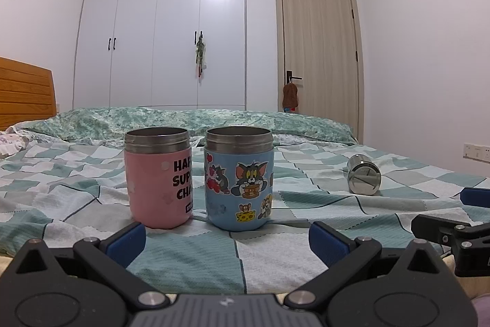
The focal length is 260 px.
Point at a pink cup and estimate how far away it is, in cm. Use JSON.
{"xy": [157, 153], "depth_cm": 26.4}
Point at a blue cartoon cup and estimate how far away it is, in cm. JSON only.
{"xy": [237, 153], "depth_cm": 26.4}
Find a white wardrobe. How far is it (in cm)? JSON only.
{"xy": [149, 1], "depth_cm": 209.7}
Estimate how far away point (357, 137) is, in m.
2.404
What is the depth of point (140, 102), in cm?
225.1
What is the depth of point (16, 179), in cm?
44.2
